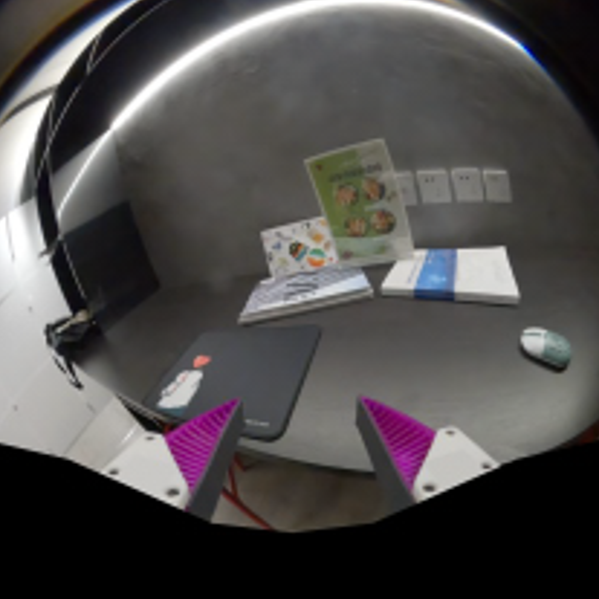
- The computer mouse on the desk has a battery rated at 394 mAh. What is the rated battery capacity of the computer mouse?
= 394 mAh
- Tell me the distance from the viewpoint to the tabletop at x=403, y=357. In metres, please. Digits only.
= 0.343
- how far the tabletop at x=403, y=357 from pixel x=374, y=380
In metres, please. Digits only.
= 0.061
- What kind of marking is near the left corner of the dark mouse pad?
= A white cartoon figure with a red shape
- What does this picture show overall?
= A fisheye view past two gripper fingers of a dark desk against a grey wall, with a mouse, a mouse pad, and some books or booklets on it.
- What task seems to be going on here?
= Possibly tidying or picking up desk items
